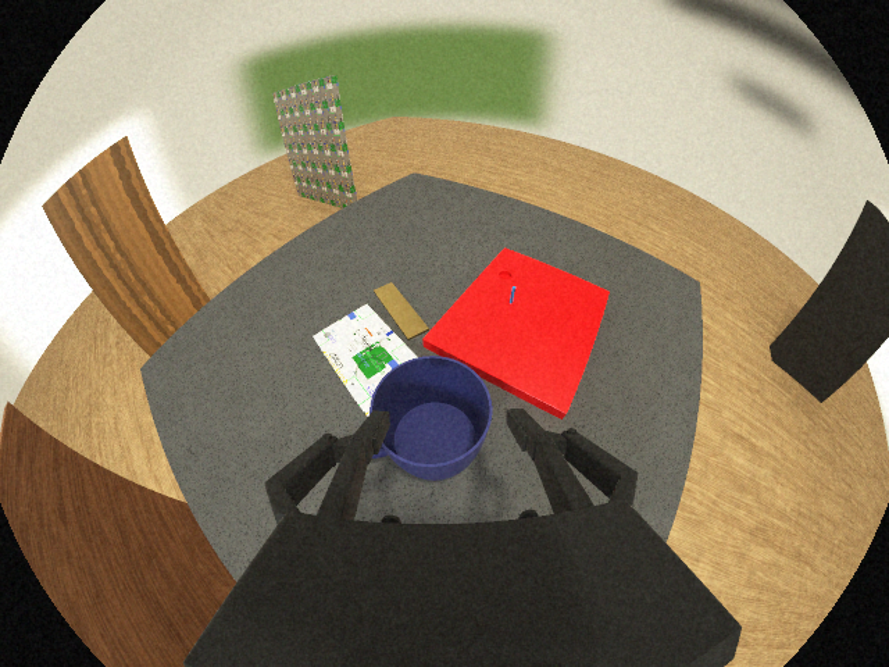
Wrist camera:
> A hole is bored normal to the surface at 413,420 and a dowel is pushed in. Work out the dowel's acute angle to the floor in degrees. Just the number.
89
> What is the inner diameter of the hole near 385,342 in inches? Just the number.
0.6
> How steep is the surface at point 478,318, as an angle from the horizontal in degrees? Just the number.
0
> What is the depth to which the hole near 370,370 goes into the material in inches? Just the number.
0.2
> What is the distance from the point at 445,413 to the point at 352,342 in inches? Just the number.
5.5
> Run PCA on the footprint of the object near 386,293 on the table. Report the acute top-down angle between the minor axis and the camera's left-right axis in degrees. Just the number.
32
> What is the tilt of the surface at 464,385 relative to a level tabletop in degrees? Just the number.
88
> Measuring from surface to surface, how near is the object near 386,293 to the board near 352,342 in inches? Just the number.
0.4
